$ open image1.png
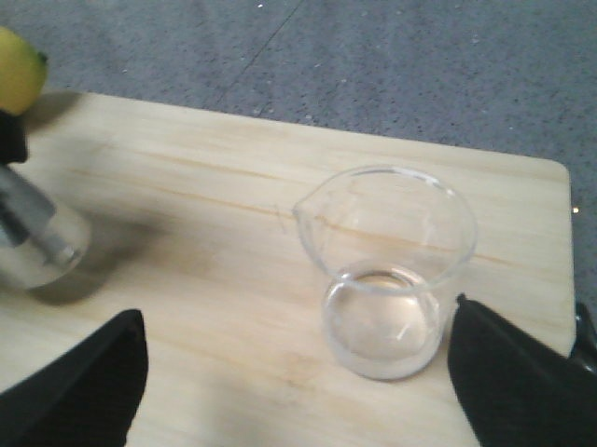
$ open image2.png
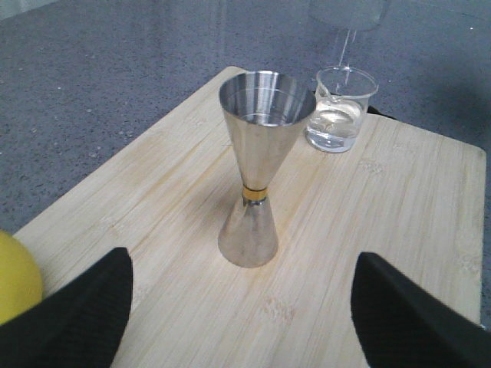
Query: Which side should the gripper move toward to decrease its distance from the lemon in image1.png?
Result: left
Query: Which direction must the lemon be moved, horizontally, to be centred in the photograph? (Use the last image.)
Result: right
